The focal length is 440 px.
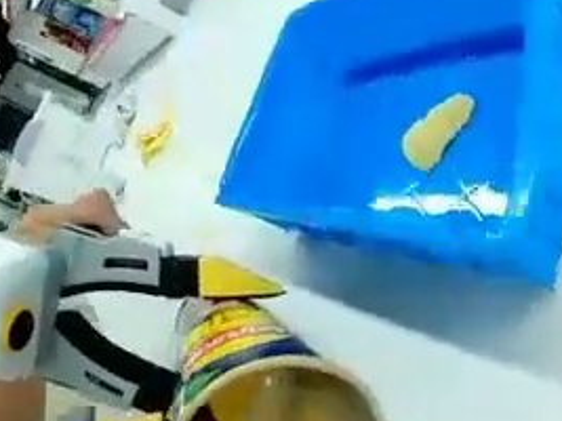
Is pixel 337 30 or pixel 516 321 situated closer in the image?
pixel 516 321

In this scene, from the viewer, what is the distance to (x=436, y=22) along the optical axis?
0.865ft

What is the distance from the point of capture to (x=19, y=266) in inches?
7.50

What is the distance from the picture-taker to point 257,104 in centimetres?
31.9

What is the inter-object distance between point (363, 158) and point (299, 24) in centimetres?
11.6

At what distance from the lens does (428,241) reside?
0.527ft

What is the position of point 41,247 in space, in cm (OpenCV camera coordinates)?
(-12.9, 2.1, 21.6)

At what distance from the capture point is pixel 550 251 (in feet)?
0.53

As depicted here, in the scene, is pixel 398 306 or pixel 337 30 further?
pixel 337 30

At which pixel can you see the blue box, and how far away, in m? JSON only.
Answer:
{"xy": [432, 99], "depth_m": 0.280}

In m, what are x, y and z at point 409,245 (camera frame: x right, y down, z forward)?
(0.064, 0.017, 0.212)

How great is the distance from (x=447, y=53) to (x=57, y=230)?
276 mm

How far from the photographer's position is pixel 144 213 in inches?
26.56

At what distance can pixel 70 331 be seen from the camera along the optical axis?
0.24 m

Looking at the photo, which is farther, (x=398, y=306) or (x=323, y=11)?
(x=323, y=11)

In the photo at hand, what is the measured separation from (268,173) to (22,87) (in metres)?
7.15

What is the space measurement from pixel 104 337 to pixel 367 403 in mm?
189

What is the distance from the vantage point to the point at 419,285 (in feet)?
0.79
